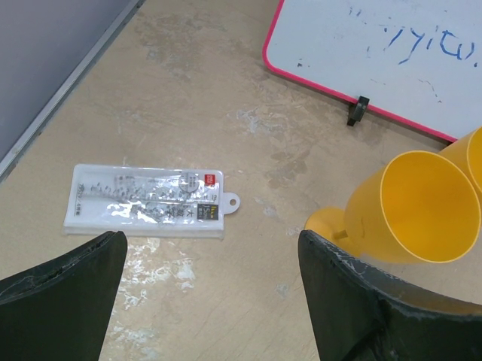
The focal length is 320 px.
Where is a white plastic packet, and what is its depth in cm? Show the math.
Location: (148, 202)
Opposite edges: (69, 198), (239, 204)
Apparent size = sqrt((239 - 69)^2 + (204 - 198)^2) = 170 px
Real size ≈ 19.2 cm
Depth = focal length * real size / apparent size = 320 * 19.2 / 170 = 36.1 cm
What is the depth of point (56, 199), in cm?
36.4
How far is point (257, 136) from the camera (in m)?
0.421
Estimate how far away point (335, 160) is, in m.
0.424
